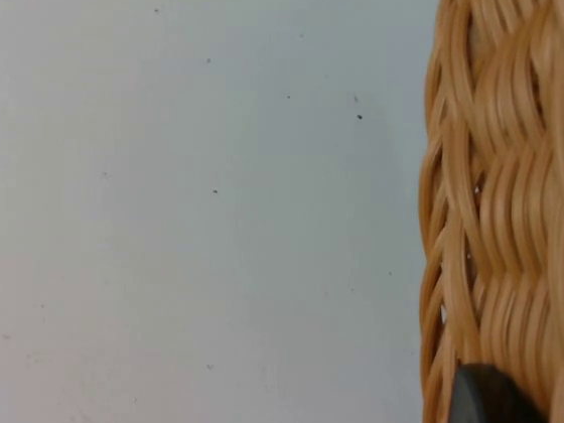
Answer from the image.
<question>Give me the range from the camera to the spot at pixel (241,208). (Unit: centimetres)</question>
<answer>Its depth is about 30.0 cm.</answer>
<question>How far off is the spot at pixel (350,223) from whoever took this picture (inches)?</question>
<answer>12.5 in, roughly.</answer>
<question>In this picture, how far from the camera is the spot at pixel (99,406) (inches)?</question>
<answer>About 10.3 in from the camera.</answer>
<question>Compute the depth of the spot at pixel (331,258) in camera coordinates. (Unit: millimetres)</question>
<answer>I'd say 312 mm.</answer>
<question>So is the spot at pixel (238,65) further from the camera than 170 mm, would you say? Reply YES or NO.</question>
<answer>YES</answer>
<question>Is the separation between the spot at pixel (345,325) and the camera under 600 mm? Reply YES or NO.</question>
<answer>YES</answer>
